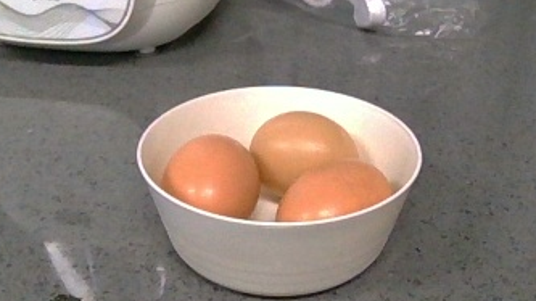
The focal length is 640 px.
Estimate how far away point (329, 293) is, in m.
0.261
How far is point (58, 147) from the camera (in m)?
0.366
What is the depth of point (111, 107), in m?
0.414
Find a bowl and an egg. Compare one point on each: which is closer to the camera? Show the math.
Bowl: at (256, 256), depth ≈ 23.6 cm
Egg: at (210, 173), depth ≈ 26.5 cm
Compare the depths: 23.6 < 26.5
Closer: bowl
